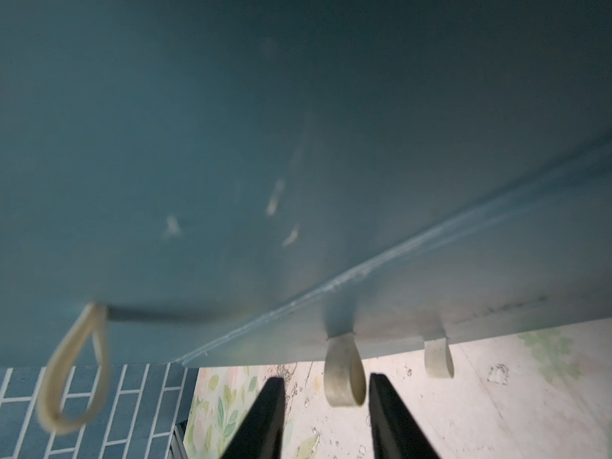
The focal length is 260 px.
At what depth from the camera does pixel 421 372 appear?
0.18m

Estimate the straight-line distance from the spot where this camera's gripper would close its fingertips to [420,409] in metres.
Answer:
0.13

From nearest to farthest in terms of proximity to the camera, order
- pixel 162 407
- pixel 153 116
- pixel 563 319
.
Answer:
pixel 153 116 < pixel 563 319 < pixel 162 407

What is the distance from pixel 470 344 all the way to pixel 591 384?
0.180 feet

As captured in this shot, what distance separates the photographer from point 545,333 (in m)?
0.13

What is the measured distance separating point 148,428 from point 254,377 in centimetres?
40.7

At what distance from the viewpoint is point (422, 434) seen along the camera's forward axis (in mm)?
63

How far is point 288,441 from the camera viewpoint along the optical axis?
0.28 meters

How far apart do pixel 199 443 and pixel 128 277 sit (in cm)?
57.0

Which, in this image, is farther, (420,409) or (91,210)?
(420,409)

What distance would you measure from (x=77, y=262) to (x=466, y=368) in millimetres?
197

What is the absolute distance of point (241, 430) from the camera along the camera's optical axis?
0.214 ft

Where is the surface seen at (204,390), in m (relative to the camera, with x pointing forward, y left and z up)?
(0.511, 0.199, -0.297)

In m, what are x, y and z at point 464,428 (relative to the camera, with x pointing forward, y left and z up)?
(0.151, -0.098, -0.115)

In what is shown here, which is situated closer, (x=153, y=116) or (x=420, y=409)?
(x=153, y=116)

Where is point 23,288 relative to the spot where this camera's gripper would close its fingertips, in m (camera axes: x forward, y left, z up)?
(-0.040, 0.061, 0.043)

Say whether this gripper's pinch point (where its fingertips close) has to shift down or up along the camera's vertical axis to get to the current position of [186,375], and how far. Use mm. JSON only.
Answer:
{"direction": "down", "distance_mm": 275}

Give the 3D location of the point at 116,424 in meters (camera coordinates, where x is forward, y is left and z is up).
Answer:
(0.546, 0.393, -0.378)

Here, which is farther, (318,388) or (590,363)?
(318,388)

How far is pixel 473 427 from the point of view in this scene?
0.15 metres

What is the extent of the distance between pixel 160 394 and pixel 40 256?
0.71 m

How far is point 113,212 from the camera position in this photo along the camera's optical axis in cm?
3.9

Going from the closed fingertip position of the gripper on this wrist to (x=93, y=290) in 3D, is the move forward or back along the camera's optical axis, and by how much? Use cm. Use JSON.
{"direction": "back", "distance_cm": 3.9}

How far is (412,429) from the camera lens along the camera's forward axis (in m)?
0.06

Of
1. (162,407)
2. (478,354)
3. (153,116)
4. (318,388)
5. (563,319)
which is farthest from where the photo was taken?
(162,407)

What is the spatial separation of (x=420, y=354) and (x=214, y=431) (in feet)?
1.35

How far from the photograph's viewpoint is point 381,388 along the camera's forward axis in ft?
0.26
